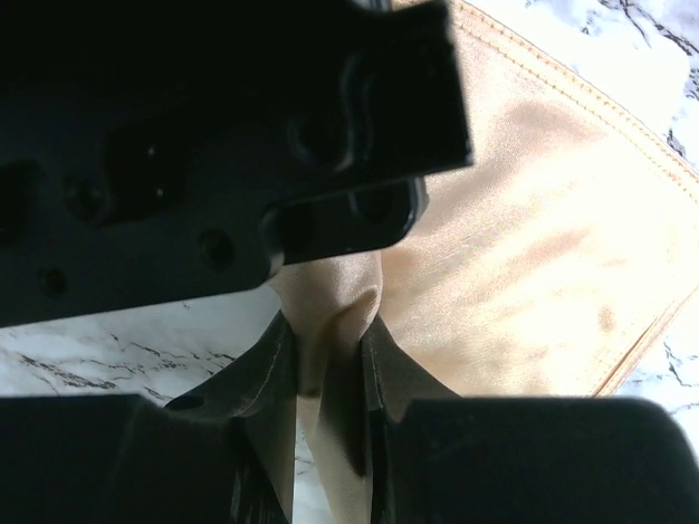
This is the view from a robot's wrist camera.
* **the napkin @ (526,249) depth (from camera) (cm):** 16
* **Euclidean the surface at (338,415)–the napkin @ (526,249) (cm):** 9
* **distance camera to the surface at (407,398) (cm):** 8
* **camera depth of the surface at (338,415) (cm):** 12
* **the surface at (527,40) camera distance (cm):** 14
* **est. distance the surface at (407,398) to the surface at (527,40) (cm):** 12
